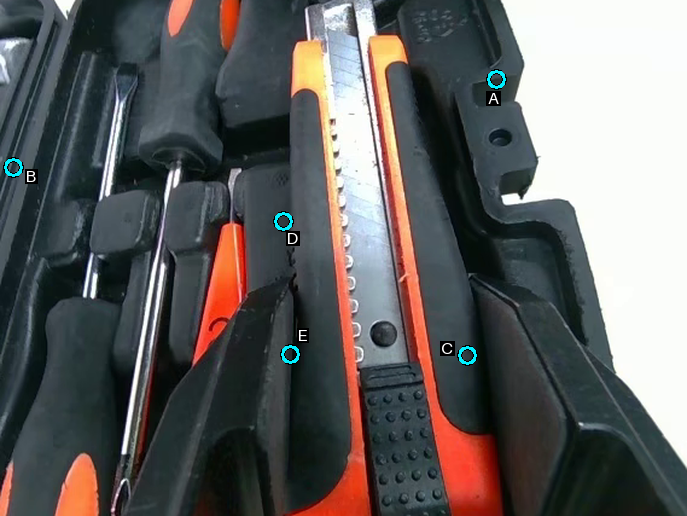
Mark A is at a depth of 11 cm.
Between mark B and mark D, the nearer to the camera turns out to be mark D.
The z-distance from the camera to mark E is 9 cm.
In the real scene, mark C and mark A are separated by 7 cm, point to point.
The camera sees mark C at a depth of 9 cm.
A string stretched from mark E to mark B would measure 11 cm.
